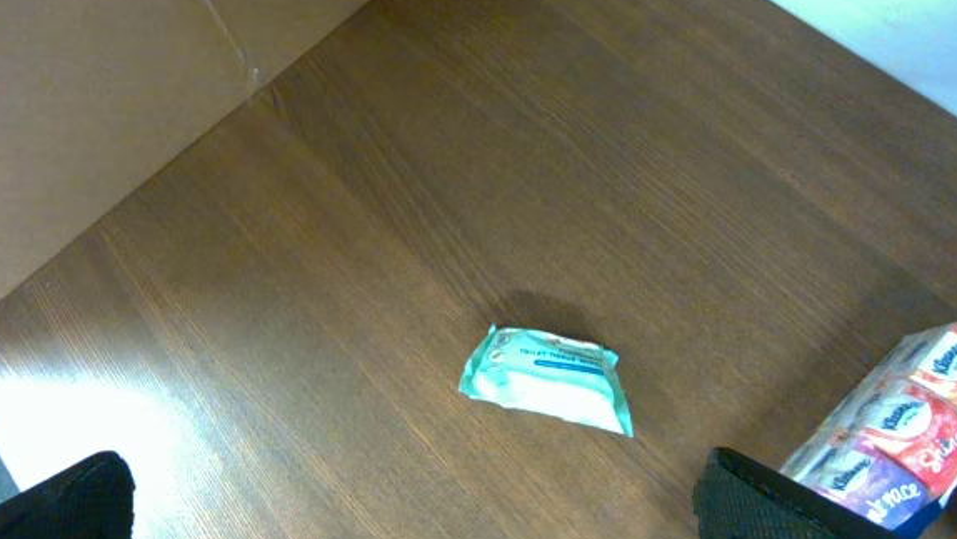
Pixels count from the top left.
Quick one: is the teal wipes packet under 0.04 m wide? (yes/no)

No

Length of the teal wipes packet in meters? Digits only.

0.112

